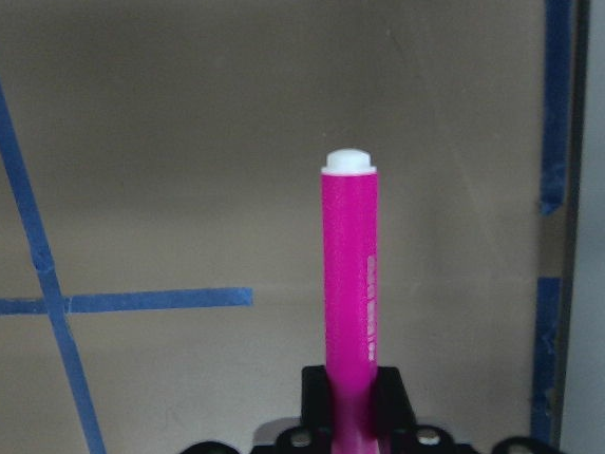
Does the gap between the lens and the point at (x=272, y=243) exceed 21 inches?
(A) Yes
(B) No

(B)

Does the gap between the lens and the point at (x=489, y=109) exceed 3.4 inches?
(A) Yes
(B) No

(A)

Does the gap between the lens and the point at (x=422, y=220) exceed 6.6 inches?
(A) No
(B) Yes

(B)

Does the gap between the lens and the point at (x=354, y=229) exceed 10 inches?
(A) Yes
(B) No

(B)

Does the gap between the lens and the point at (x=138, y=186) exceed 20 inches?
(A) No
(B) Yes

(A)

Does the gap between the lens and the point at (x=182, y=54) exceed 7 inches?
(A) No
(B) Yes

(B)

